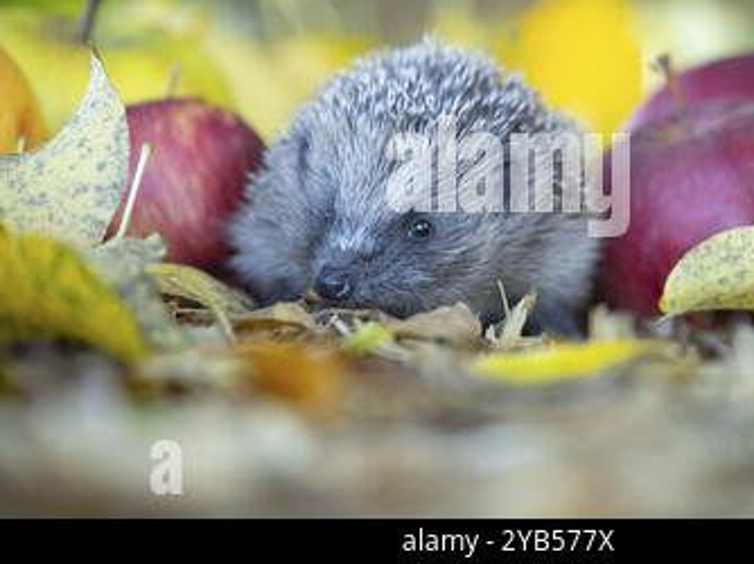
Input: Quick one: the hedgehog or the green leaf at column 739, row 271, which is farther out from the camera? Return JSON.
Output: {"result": "hedgehog"}
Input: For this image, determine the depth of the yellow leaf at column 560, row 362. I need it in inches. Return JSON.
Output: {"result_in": 19.3}
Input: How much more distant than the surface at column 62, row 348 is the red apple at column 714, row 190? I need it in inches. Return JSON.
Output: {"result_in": 4.5}
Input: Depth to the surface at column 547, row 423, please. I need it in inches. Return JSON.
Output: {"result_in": 18.4}
